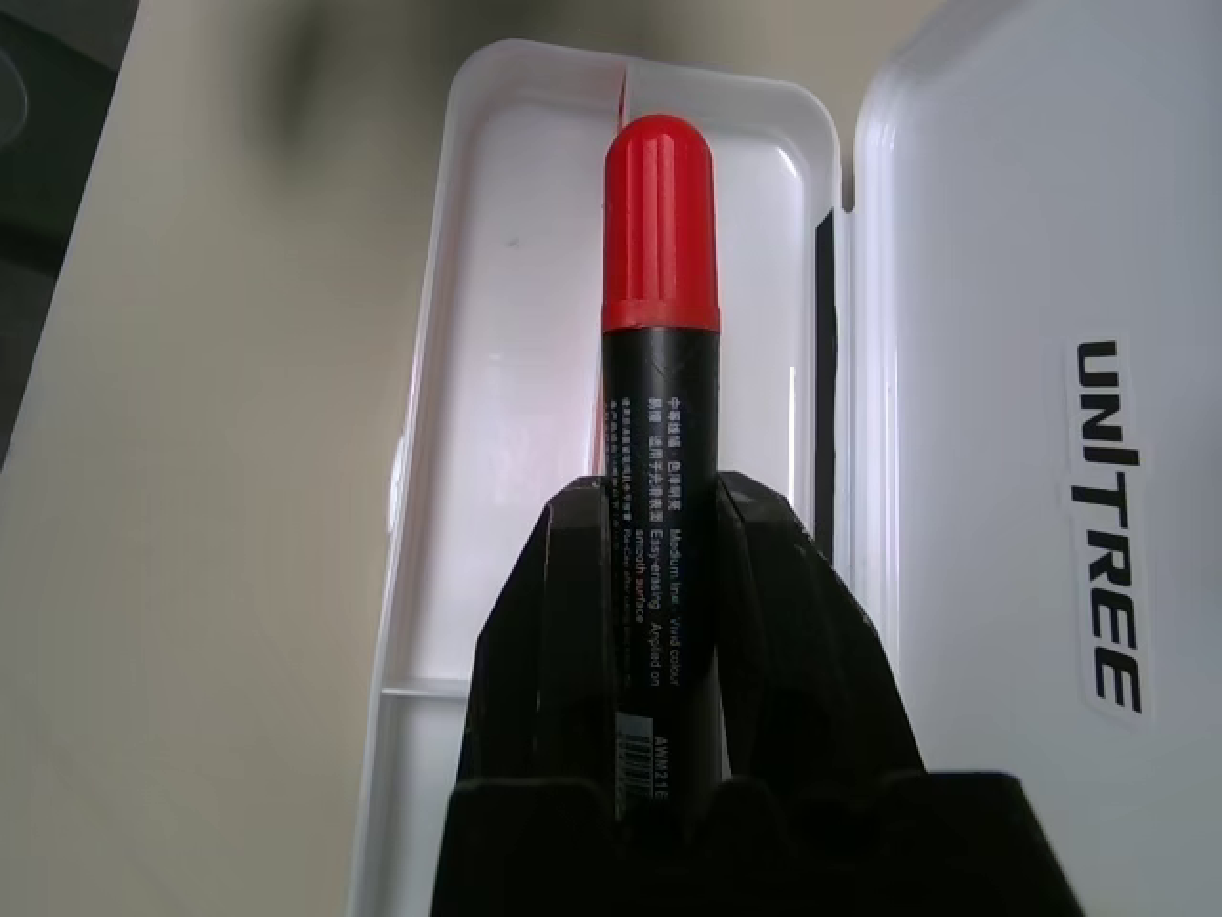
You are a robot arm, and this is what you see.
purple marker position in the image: not in the image
